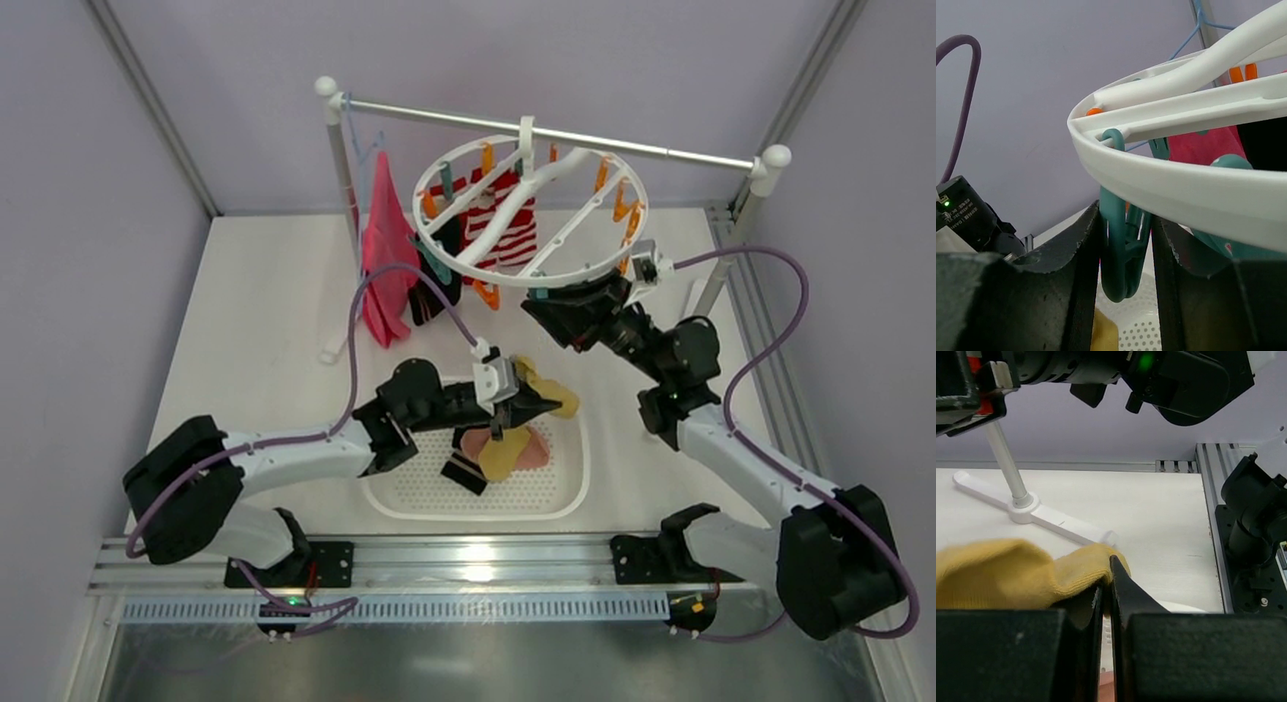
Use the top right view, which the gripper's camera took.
Which of the spot at pixel [1170, 189] and the spot at pixel [982, 160] is at the front, depth-wise?
A) the spot at pixel [1170, 189]
B) the spot at pixel [982, 160]
A)
Can you tell how far the teal clip @ [1123, 263] is from the camera?
A) 129 millimeters
B) 233 millimeters
C) 422 millimeters
D) 71 millimeters
A)
Distance of the spot at pixel [1151, 301] from the lens?
A) 459 millimeters
B) 657 millimeters
A)
what depth is the spot at pixel [1155, 135] at
A) 31 millimeters
B) 15 millimeters
C) 62 millimeters
D) 124 millimeters
D)
